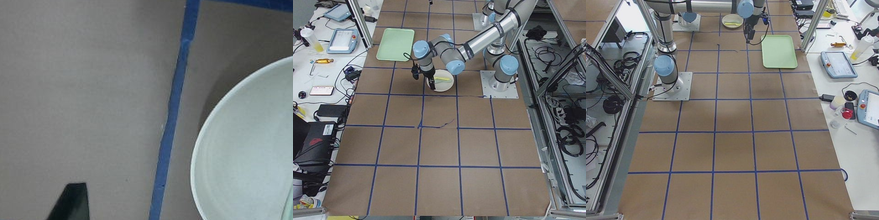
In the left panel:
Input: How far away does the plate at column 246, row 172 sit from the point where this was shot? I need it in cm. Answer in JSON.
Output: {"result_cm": 33.8}
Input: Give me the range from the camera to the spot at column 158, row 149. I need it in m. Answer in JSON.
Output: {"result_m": 0.331}
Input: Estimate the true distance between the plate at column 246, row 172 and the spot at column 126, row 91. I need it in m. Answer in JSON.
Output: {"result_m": 0.127}
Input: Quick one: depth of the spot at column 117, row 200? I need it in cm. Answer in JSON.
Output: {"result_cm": 35.6}
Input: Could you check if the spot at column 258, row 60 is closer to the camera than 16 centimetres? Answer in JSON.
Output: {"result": false}
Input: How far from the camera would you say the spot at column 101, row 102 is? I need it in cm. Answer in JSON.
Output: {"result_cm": 31.6}
